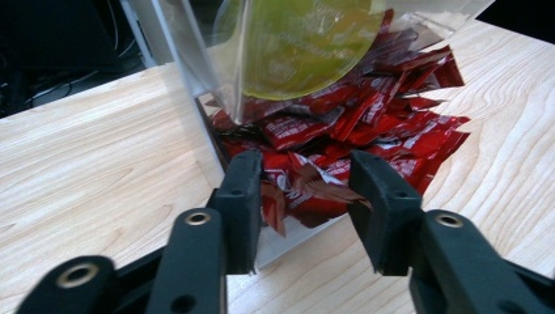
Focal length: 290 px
Give me the depth of the point at x=244, y=17.
A. 24 mm B. 42 mm C. 73 mm
=> C. 73 mm
Work out whether the point at x=71, y=153 or the point at x=228, y=87 is the more distant one.
A. the point at x=71, y=153 B. the point at x=228, y=87
=> A. the point at x=71, y=153
The point at x=143, y=114 — depth?
A. 685 mm B. 324 mm
=> B. 324 mm
